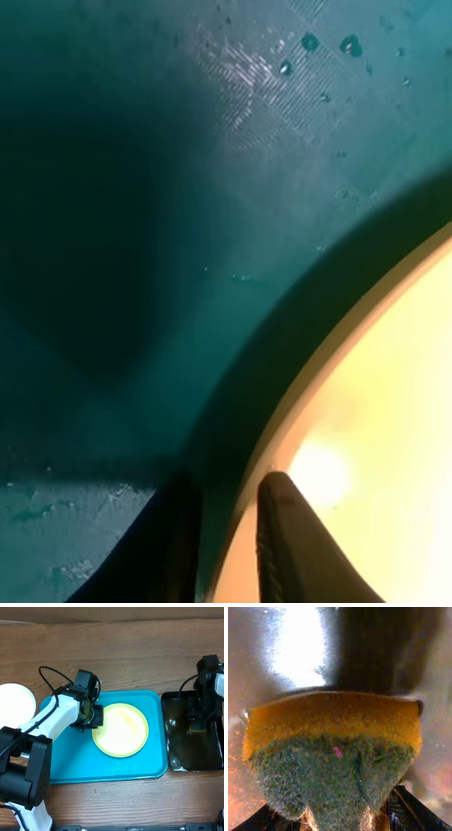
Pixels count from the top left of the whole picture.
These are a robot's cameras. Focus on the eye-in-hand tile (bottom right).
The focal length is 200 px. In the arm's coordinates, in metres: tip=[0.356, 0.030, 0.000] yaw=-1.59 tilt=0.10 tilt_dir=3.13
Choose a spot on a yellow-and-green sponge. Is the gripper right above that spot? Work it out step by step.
Yellow-and-green sponge: pixel (333, 750)
Where the gripper would land: (343, 792)
Gap right in the image ≈ -0.003 m
Gap up in the image ≈ 0.040 m
Image right, in the arm's axes = (cos(yaw), sin(yaw)) = (cos(-1.59), sin(-1.59)) = (-0.019, -1.000)
Image up, in the arm's axes = (-sin(yaw), cos(yaw)) = (1.000, -0.019)
Move = gap right × image right + gap up × image up = -0.003 × (-0.019, -1.000) + 0.040 × (1.000, -0.019) = (0.040, 0.002) m
New position = tip + move = (0.356, 0.030) + (0.040, 0.002) = (0.396, 0.032) m
Length of the move = √(0.040² + 0.002²) = 0.040 m
Lined up (within 0.02 m)? 0.040 ≥ 0.02, so no
